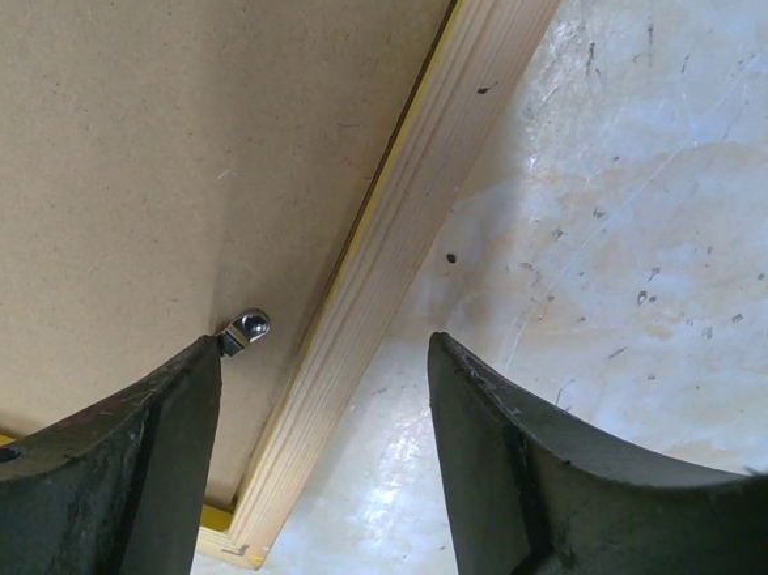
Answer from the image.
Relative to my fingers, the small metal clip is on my left.
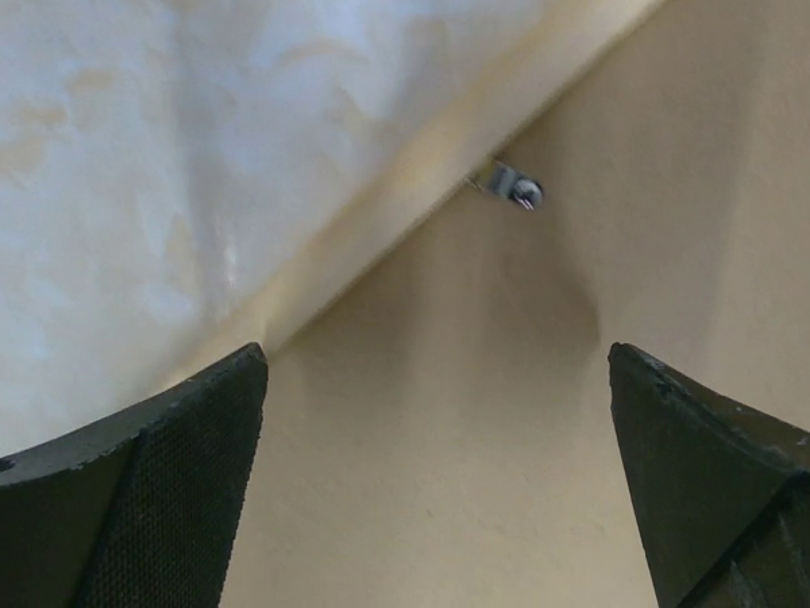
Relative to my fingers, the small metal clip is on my right.
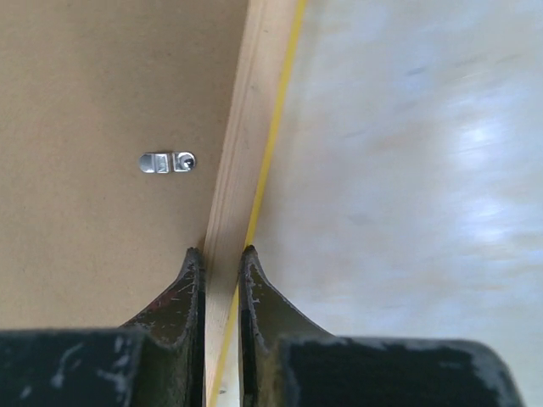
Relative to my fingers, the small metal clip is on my left.
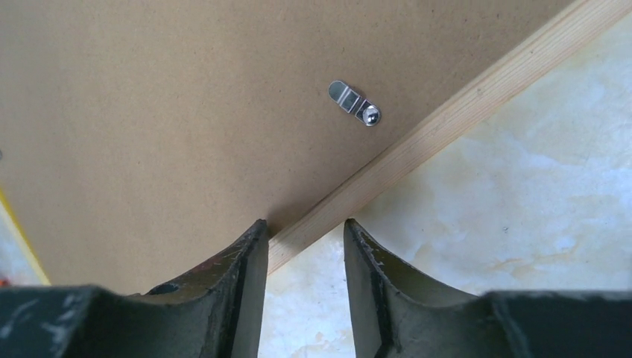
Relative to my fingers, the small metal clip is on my right.
